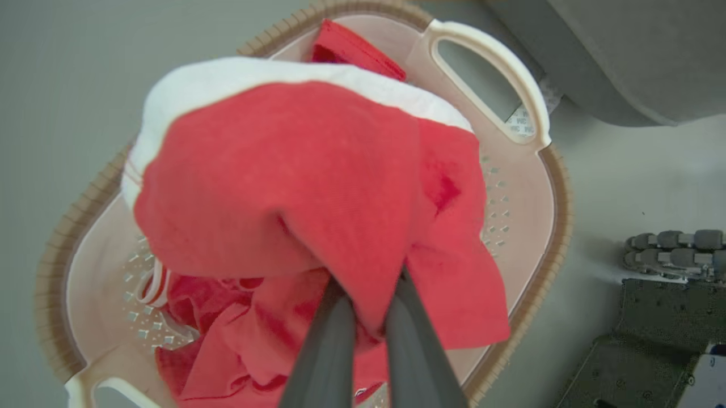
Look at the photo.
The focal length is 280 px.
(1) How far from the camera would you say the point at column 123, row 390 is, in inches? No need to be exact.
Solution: Approx. 6 inches
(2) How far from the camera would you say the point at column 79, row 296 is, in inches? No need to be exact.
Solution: Approx. 6 inches
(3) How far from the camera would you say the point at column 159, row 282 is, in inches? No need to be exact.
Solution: Approx. 7 inches
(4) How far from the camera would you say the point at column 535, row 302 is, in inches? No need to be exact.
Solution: Approx. 7 inches
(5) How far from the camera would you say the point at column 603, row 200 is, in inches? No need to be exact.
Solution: Approx. 16 inches
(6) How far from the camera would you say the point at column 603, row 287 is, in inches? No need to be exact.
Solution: Approx. 15 inches
